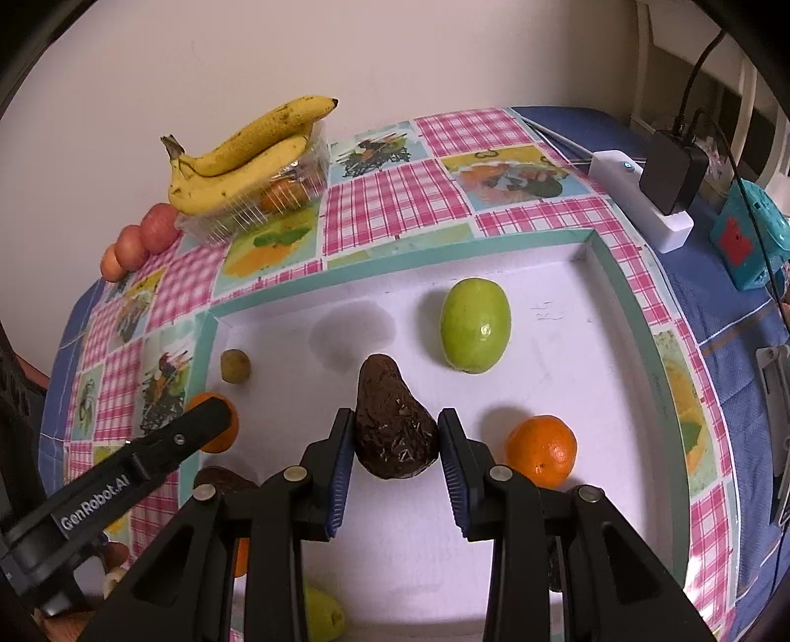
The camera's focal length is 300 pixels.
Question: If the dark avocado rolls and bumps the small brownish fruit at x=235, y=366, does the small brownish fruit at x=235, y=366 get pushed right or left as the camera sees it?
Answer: Left.

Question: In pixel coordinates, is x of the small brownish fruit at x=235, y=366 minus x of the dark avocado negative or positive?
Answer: Negative.

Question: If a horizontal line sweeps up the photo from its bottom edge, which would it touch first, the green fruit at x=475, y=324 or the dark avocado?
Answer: The dark avocado.

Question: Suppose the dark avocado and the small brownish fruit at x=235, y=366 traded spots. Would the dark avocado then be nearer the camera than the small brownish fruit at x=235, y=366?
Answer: No.

